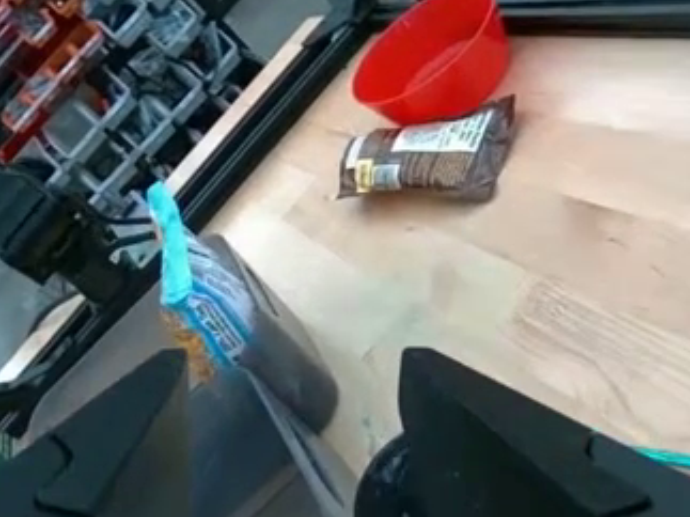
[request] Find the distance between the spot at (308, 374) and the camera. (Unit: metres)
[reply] 0.397 metres
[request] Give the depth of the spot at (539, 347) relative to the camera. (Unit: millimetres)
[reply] 348 millimetres
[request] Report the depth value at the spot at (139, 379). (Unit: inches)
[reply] 3.5 inches
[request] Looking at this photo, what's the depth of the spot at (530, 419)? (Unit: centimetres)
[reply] 8.2 centimetres
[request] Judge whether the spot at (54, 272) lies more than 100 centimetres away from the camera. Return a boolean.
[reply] false
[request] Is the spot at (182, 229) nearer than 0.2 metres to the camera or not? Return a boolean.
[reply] false
